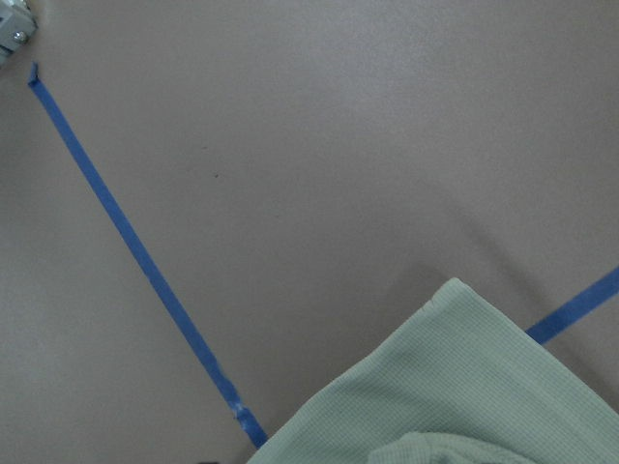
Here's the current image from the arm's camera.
Depth estimate for point 558,70, please. Tell me briefly. About 9.3 in.
In this image, which is closer: point 120,136 or point 388,126? Answer in a sentence. The closer one is point 388,126.
Find the depth of point 563,199. Tell me briefly. About 9.0 in.
is point 409,47 closer than 7.4 in to the camera No.
Guess how far point 355,266 is from the lens. Tell me briefly. Looks like 10.0 in.
